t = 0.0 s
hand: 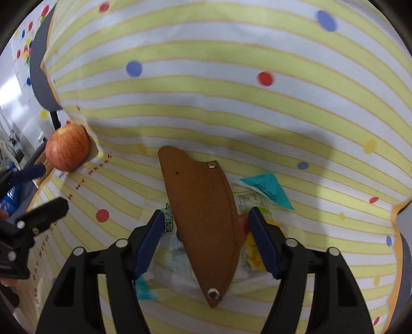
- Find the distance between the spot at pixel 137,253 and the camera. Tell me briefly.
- Roughly 0.068 meters.
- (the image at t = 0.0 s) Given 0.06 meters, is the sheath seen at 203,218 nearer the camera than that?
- No
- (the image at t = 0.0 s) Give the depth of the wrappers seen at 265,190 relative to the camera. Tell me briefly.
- Somewhere near 0.137 meters.
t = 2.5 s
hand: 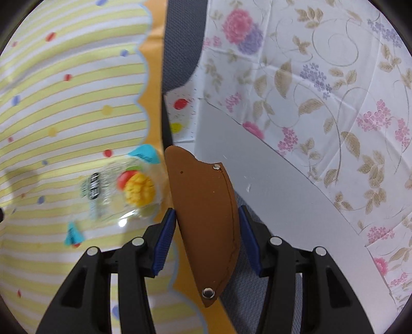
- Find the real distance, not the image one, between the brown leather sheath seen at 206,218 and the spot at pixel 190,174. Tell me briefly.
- Close to 0.042 meters.
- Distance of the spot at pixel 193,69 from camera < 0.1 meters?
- No
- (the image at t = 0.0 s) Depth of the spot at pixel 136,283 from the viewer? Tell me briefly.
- Depth: 0.088 meters.
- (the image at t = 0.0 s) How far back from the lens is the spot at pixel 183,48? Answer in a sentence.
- It's about 0.080 meters away.
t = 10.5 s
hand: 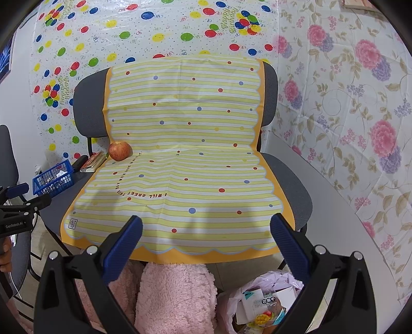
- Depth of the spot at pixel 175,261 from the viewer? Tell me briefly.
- Depth: 0.265 meters.
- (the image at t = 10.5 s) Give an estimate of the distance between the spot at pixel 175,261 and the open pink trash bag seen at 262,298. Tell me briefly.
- Just about 0.325 meters.
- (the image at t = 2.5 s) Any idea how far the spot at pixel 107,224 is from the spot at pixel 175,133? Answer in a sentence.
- It comes to 0.480 meters.
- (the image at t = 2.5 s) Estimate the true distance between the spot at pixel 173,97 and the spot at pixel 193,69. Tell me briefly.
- approx 0.327 meters
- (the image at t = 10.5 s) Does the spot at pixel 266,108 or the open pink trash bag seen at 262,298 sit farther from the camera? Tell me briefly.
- Looks like the spot at pixel 266,108.
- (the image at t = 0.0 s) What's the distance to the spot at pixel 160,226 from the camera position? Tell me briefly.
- 0.105 meters from the camera.
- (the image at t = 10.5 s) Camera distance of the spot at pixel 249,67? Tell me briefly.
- Close to 0.455 meters.
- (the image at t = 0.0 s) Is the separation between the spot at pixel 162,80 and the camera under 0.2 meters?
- Yes
